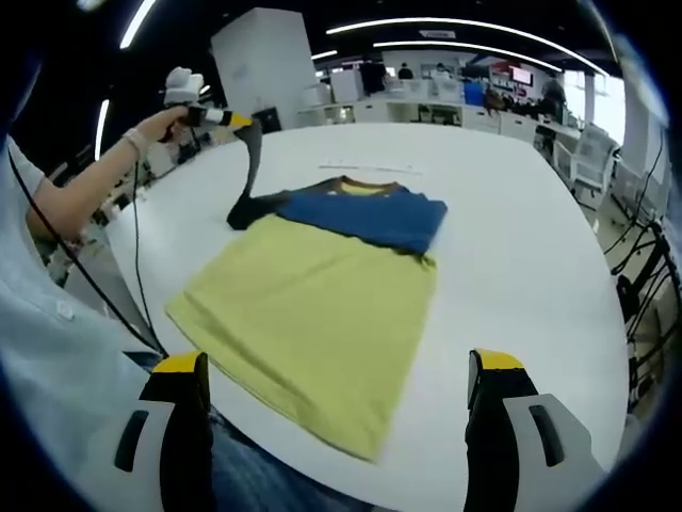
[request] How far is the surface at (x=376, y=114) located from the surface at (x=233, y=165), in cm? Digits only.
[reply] 185.1
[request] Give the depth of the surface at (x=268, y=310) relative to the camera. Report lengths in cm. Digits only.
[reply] 26.9
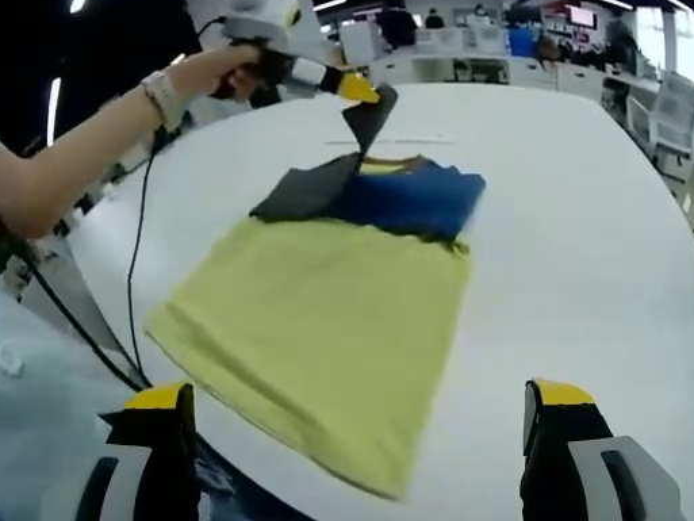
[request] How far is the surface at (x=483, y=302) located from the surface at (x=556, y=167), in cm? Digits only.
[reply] 31.3
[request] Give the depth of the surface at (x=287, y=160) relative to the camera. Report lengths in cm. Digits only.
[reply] 60.9
